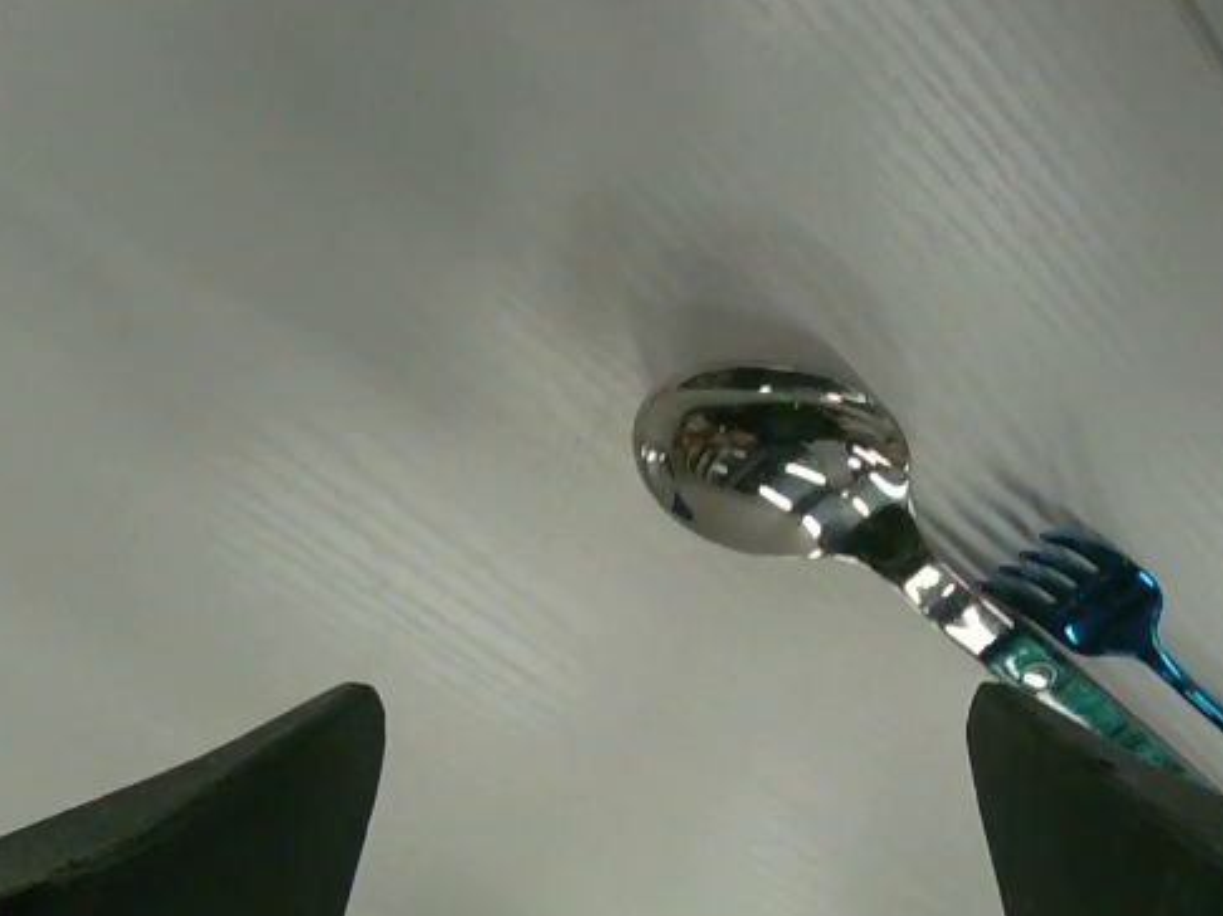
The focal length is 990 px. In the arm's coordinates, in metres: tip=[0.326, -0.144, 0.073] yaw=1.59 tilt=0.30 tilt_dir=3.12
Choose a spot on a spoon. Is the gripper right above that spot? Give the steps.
Spoon: at (773, 459)
Spot straight below the gripper: (672, 530)
Gap right in the image ≈ 0.018 m
Gap up in the image ≈ 0.017 m
Image right, in the arm's axes = (cos(yaw), sin(yaw)) = (cos(1.59), sin(1.59)) = (-0.019, 1.000)
Image up, in the arm's axes = (-sin(yaw), cos(yaw)) = (-1.000, -0.019)
Move = gap right × image right + gap up × image up = 0.018 × (-0.019, 1.000) + 0.017 × (-1.000, -0.019) = (-0.017, 0.018) m
Goal = tip + move = (0.326, -0.144) + (-0.017, 0.018) = (0.309, -0.126) m
Distance to move = √((-0.017)² + 0.018²) = 0.025 m
Lined up (within 0.02 m)? 0.025 ≥ 0.02, so no
